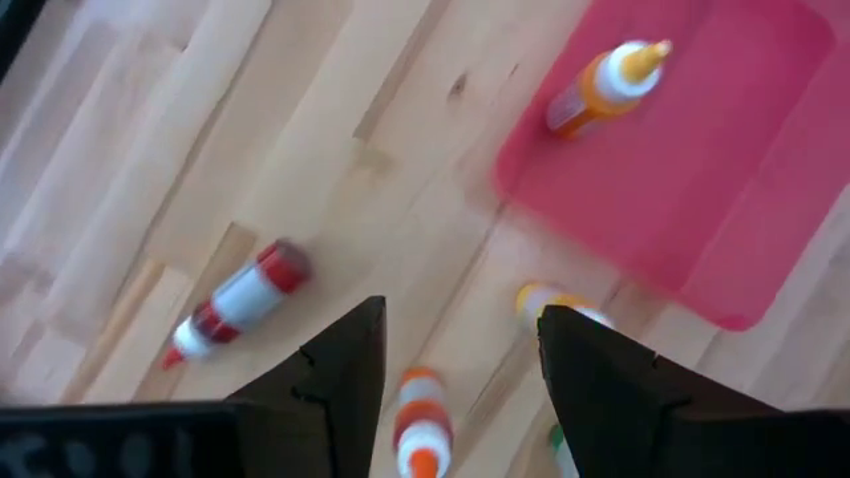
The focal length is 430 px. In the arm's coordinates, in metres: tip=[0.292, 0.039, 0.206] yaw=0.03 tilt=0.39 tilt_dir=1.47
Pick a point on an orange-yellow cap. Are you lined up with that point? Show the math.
Orange-yellow cap: at (642, 61)
Where the gripper would land: (428, 279)
Gap right in the image ~ 0.096 m
Gap up in the image ~ 0.110 m
Image right, in the arm's axes = (cos(yaw), sin(yaw)) = (cos(0.03), sin(0.03)) = (1.000, 0.030)
Image up, in the arm's axes = (-sin(yaw), cos(yaw)) = (-0.030, 1.000)
Move = gap right * image right + gap up * image up = 0.096 * (1.000, 0.030) + 0.110 * (-0.030, 1.000) = (0.093, 0.113) m
Goal = tip + move = (0.292, 0.039) + (0.093, 0.113) = (0.385, 0.152) m
Distance to move = sqrt(0.093**2 + 0.113**2) = 0.146 m
Lined up (within 0.02 m)? 0.146 >= 0.02, so no
